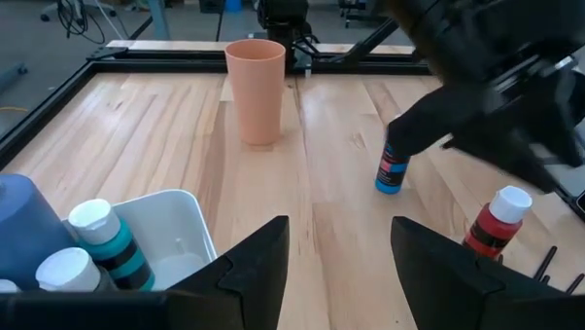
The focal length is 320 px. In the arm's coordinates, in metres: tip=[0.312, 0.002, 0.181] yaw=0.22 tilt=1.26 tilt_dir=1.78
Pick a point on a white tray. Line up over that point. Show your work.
White tray: pixel (180, 229)
Going straight down, the gripper lands: below the image
Error right in the image ≈ -0.122 m
Error up in the image ≈ 0.113 m
Image right, in the arm's axes = (cos(yaw), sin(yaw)) = (cos(0.22), sin(0.22)) = (0.976, 0.218)
Image up, in the arm's axes = (-sin(yaw), cos(yaw)) = (-0.218, 0.976)
Move = error right · image right + error up · image up = -0.122 · (0.976, 0.218) + 0.113 · (-0.218, 0.976) = (-0.144, 0.084) m
Target = tip + move = (0.312, 0.002) + (-0.144, 0.084) = (0.168, 0.086) m
Distance to move = √((-0.144)² + 0.084²) = 0.167 m
Lined up to begin with (within 0.02 m)? 0.167 ≥ 0.02, so no
